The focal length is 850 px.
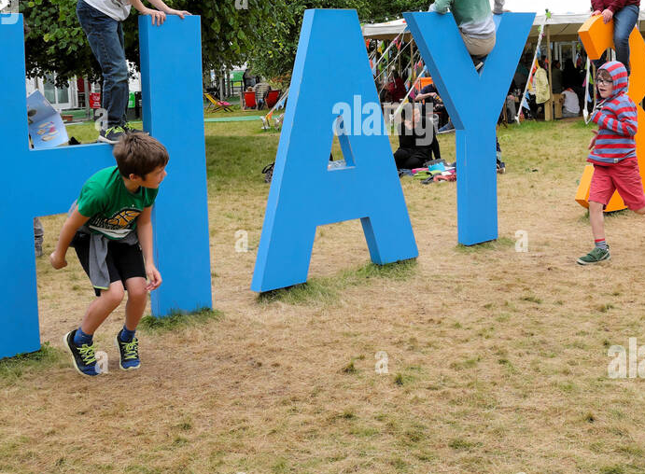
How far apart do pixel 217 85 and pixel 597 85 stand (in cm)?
3784

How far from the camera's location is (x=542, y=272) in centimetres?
681

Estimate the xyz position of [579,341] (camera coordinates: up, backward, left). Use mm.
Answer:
(-633, -5101, -1550)

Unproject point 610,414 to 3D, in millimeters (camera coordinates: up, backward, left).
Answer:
(-840, -4020, -1366)

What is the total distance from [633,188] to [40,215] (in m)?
4.63

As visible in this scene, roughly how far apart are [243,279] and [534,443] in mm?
3770

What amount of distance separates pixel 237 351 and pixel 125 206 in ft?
3.96

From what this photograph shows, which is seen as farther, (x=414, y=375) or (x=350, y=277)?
(x=350, y=277)

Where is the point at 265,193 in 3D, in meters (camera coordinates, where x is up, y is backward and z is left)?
(0.62, -12.09, 0.80)

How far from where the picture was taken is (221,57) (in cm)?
1624

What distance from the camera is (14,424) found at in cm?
429

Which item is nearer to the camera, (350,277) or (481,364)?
(481,364)

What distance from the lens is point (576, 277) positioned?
21.7 feet

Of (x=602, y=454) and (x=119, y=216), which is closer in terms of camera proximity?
(x=602, y=454)

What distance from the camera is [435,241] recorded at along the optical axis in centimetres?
823

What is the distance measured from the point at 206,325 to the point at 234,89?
48556 millimetres

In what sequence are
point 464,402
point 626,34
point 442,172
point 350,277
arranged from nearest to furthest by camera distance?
point 464,402 → point 350,277 → point 626,34 → point 442,172

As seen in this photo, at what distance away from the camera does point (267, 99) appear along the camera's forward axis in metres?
34.6

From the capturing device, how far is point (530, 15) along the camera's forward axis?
820 centimetres

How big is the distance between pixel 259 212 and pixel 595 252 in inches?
188

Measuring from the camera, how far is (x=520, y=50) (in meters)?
8.08

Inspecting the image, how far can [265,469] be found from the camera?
144 inches

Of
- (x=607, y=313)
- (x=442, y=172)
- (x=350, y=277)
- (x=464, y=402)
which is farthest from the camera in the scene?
(x=442, y=172)
